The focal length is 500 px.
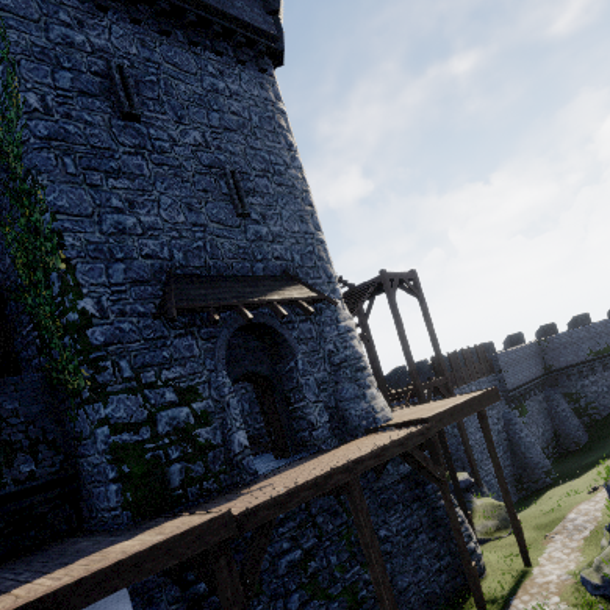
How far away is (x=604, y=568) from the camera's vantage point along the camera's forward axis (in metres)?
9.42

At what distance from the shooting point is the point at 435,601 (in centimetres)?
1432

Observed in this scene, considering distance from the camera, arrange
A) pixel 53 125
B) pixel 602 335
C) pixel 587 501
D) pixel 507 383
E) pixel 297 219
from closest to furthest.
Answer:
pixel 53 125 → pixel 297 219 → pixel 587 501 → pixel 507 383 → pixel 602 335

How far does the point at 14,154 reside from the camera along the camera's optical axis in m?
11.9

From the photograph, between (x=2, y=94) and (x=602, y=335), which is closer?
(x=2, y=94)

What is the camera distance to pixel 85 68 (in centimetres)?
1347

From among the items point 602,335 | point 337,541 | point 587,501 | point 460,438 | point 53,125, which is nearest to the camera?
point 53,125

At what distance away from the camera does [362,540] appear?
1086 centimetres

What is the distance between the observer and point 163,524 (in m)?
8.82

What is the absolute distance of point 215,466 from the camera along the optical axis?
39.0 ft

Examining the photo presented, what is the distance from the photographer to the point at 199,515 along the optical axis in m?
8.74

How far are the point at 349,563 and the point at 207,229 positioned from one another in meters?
10.2

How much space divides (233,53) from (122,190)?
7.96 metres

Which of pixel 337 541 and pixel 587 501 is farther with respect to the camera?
pixel 587 501

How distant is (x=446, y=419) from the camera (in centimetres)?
1484

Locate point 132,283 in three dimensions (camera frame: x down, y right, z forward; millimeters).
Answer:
(-450, -4192, 12123)

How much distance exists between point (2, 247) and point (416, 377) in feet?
59.7

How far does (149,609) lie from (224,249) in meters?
9.52

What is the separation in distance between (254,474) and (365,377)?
6095 millimetres

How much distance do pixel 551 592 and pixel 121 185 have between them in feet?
52.4

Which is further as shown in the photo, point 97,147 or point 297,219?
point 297,219

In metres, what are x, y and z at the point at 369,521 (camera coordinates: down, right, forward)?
(5.03, 1.50, 11.04)

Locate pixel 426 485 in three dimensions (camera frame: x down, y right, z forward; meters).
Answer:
(6.12, 4.07, 16.31)
